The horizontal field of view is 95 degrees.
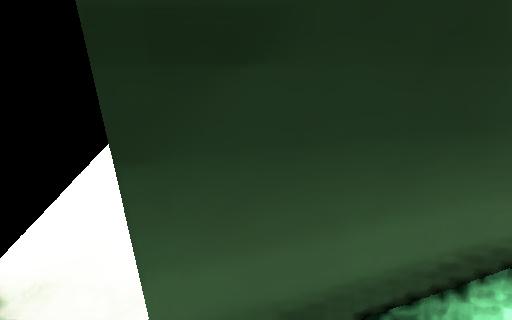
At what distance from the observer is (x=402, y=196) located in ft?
2.62

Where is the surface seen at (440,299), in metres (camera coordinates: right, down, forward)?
(0.836, 0.632, 1.073)

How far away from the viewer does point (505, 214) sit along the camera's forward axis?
1.04 meters

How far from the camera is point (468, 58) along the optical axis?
0.68 meters

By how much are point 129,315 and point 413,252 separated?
119.5 cm

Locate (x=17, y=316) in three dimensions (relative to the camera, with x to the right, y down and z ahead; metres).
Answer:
(-1.007, 0.661, 1.000)

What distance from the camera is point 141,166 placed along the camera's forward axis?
1.692 feet

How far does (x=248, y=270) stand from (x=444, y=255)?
0.88 meters

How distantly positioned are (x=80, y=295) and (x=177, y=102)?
3.787 ft

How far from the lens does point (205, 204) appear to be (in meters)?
0.59

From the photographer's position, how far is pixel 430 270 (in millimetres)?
1016

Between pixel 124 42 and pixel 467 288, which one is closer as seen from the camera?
pixel 124 42

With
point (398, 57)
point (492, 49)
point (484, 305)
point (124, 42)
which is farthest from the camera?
point (484, 305)

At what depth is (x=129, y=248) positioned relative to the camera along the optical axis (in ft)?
4.53

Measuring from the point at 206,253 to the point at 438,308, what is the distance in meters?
1.08

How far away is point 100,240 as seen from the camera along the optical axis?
1445 mm

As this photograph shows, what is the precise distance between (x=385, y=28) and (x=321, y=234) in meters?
0.59

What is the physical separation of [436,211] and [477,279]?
65.2 centimetres

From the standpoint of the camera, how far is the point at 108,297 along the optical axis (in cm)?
108.3

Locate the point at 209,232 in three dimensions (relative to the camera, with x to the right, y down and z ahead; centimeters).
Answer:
(-12.3, 19.1, 62.4)

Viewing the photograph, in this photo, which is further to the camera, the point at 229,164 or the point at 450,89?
the point at 450,89

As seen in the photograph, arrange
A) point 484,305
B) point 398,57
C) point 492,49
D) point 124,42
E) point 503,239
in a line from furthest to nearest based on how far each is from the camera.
point 503,239, point 484,305, point 492,49, point 398,57, point 124,42

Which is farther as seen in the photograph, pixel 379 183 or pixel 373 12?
pixel 379 183
